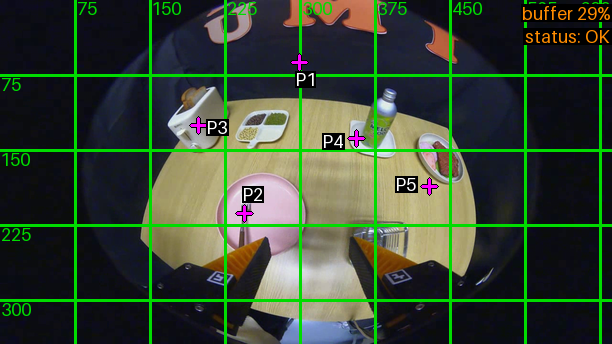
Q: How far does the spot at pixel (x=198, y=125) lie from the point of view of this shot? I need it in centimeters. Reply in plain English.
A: In this image, the depth of the spot at pixel (x=198, y=125) is roughly 32.8 cm.
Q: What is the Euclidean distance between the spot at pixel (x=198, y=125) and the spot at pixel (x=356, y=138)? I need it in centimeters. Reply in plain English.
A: The distance of the spot at pixel (x=198, y=125) from the spot at pixel (x=356, y=138) is about 44.8 cm.
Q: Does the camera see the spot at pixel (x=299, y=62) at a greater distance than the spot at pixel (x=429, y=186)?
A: Yes
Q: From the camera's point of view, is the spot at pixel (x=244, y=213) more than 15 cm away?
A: Yes
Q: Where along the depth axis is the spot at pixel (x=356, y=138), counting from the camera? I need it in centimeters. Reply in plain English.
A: Relative to the camera, the spot at pixel (x=356, y=138) sits at a depth of 41.0 cm.
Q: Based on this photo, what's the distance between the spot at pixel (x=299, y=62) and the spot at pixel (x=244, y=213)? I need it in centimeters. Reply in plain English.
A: Taking depth into account, the spot at pixel (x=299, y=62) and the spot at pixel (x=244, y=213) are 62.6 cm apart.
